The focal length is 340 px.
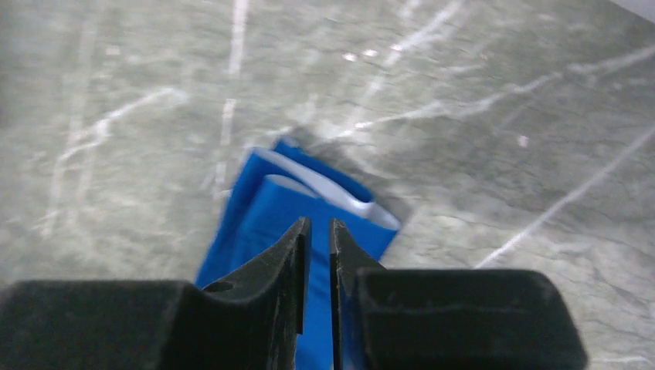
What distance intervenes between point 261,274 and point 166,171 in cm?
19.4

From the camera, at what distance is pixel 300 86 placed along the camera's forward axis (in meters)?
0.188

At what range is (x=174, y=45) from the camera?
21.0cm

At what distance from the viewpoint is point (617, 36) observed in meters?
0.132

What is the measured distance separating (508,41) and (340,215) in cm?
11.5

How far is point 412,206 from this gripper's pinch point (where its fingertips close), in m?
0.061

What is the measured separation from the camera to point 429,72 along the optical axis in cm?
16.1

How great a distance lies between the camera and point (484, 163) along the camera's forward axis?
16.4cm

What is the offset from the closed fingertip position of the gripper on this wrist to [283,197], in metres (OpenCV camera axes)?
(-0.021, -0.011, 0.031)

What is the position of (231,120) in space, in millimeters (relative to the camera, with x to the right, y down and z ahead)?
(-65, -40, 211)

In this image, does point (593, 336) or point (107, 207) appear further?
point (107, 207)

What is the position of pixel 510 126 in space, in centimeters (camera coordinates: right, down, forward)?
(8.3, -2.6, 15.5)

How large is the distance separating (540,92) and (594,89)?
0.065 feet

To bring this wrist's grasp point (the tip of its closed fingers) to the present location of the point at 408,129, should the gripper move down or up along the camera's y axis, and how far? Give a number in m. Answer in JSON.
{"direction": "up", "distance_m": 0.047}

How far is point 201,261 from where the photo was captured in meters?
0.260

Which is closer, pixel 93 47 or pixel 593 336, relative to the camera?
pixel 593 336

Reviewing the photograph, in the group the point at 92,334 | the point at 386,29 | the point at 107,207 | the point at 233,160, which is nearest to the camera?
the point at 92,334

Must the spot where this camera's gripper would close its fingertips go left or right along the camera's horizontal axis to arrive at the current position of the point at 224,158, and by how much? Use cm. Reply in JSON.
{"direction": "left", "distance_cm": 6.7}

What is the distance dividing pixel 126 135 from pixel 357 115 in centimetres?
18.2

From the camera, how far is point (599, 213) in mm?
152

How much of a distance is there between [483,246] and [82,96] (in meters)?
0.301

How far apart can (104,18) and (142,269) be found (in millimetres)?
199

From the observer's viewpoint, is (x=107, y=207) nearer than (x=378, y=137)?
No

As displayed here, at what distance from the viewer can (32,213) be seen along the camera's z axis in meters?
0.331

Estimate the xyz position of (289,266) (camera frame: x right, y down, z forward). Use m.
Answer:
(-0.012, 0.023, 0.094)

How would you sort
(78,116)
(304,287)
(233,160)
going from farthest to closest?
(78,116), (233,160), (304,287)

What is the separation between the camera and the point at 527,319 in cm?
3.2
